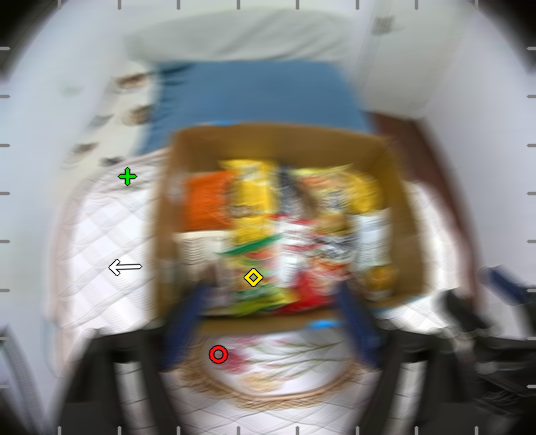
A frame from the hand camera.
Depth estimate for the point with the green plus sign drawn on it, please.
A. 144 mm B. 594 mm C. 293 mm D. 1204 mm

C.

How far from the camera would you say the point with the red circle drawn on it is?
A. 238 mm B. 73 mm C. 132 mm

A.

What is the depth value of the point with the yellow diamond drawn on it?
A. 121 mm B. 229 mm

B.

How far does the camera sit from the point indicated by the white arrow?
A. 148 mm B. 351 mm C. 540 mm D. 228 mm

D.

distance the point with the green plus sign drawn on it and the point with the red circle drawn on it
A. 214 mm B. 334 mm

B.

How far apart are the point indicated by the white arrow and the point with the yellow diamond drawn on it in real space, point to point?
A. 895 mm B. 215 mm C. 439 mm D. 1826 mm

B.

